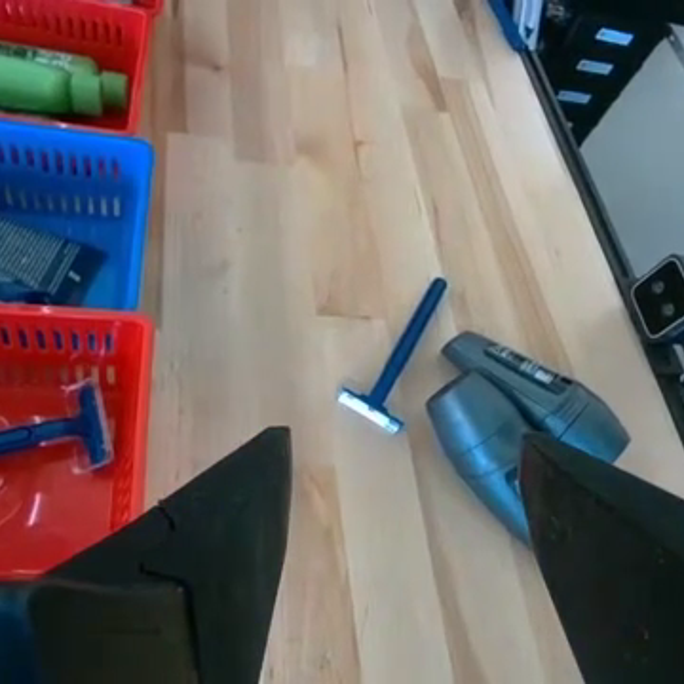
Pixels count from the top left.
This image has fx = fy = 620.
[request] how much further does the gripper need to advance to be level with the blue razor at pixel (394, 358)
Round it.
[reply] ~23 cm
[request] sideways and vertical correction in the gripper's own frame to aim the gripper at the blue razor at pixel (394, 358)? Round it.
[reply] right by 1 cm / down by 7 cm
